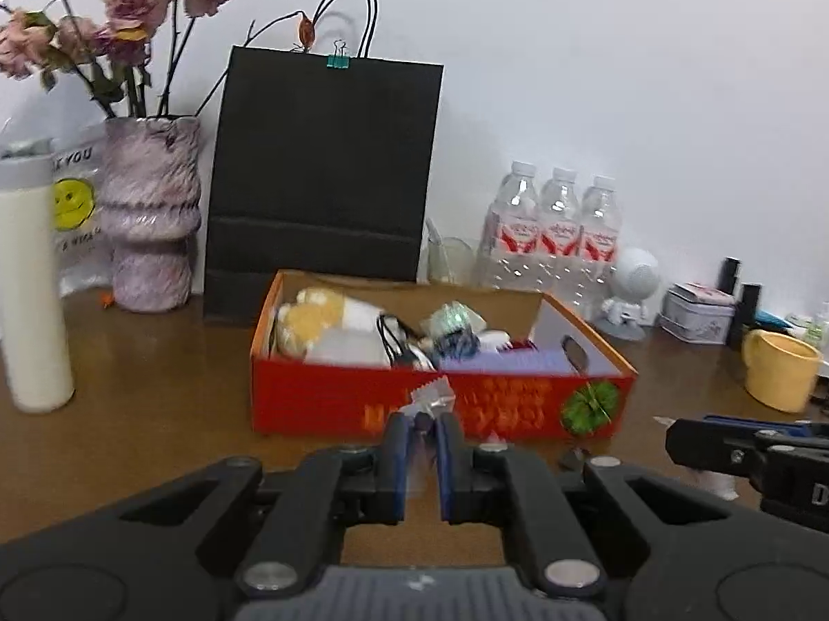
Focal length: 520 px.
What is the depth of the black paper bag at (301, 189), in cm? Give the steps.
Physical span ≈ 24.9 cm
Edges: (211, 180), (424, 203)
Span in pixels = √((424 − 211)² + (203 − 180)²) = 214 px
Depth = focal length × physical span ÷ span in pixels = 520 × 24.9 ÷ 214 = 60.5 cm
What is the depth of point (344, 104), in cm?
55.1
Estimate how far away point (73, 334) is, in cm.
49.0
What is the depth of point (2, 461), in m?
0.278
